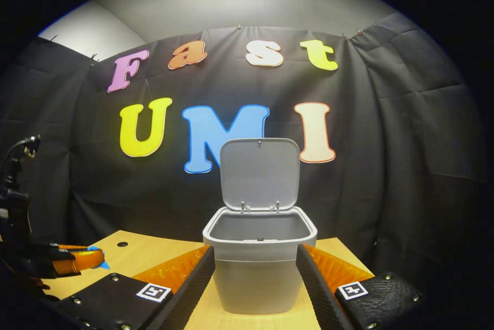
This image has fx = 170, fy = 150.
The width across the lid works out to 20cm.
From the look of it, the bin is 26cm from the camera.
The distance from the bin at [256, 279] to the lid at [259, 173] is 27cm.
